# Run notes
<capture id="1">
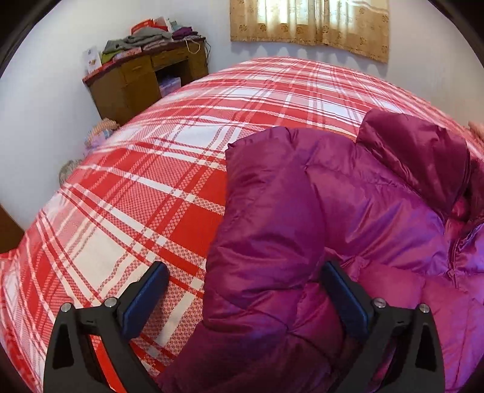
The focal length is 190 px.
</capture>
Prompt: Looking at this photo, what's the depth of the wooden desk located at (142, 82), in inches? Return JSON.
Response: {"result_in": 39.1}

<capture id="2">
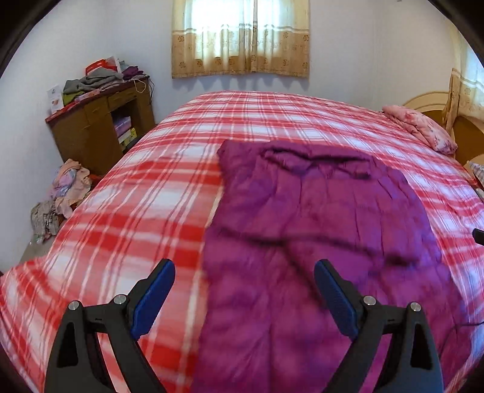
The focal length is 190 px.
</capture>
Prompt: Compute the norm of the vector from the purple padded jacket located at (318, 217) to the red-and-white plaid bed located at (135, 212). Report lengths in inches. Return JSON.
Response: {"result_in": 11.0}

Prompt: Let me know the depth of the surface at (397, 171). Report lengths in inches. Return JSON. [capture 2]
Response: {"result_in": 12.8}

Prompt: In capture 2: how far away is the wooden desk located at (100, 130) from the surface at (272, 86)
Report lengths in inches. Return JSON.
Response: {"result_in": 69.5}

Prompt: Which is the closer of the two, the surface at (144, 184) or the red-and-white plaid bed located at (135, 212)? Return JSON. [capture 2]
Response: {"result": "red-and-white plaid bed located at (135, 212)"}

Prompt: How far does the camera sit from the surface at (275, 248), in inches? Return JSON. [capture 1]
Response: {"result_in": 3.4}

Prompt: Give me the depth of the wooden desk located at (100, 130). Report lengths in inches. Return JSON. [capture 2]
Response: {"result_in": 42.4}

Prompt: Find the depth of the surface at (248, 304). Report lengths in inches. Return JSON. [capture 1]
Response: {"result_in": 2.9}

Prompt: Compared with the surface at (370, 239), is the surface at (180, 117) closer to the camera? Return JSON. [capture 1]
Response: {"result": false}

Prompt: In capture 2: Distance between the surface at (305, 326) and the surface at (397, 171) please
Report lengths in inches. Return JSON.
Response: {"result_in": 16.1}

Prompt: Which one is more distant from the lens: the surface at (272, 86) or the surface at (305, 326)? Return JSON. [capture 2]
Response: {"result": "surface at (272, 86)"}

